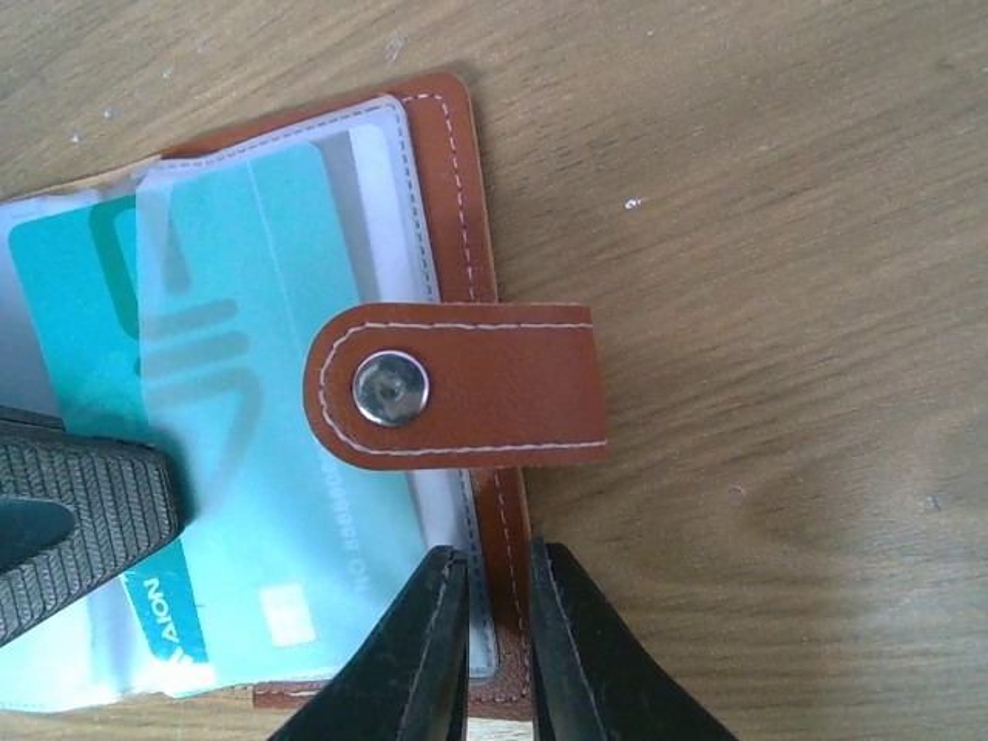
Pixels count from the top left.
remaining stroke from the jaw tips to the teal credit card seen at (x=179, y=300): 2.0 cm
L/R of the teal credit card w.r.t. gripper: left
